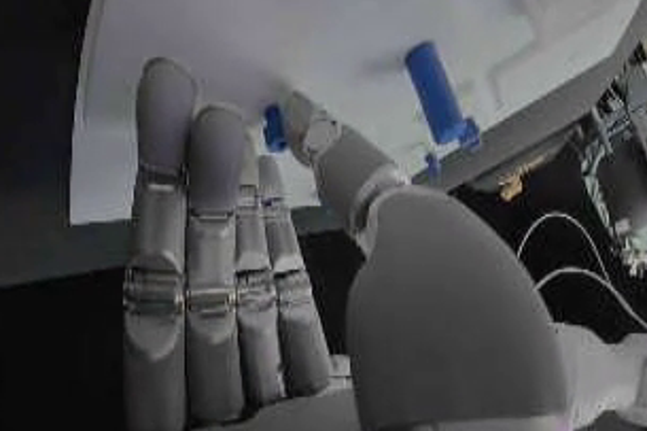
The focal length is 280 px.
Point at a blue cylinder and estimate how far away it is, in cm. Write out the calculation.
Position in the image: (429, 79)
Opposite edges: (417, 45), (453, 141)
Size in the image = sqrt((453 - 417)^2 + (141 - 45)^2) = 103 px
True size: about 3.7 cm
Depth = focal length * true size / size in the image = 280 * 3.7 / 103 = 10.1 cm
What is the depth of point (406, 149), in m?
0.274
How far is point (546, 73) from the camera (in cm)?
21.4
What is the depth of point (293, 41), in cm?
10.8
